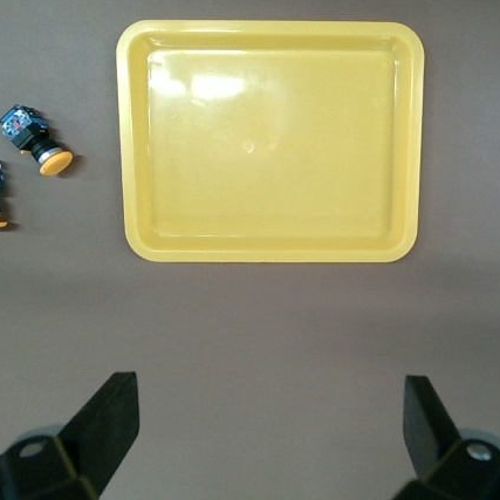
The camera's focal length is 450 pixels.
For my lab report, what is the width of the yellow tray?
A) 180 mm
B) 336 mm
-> B)
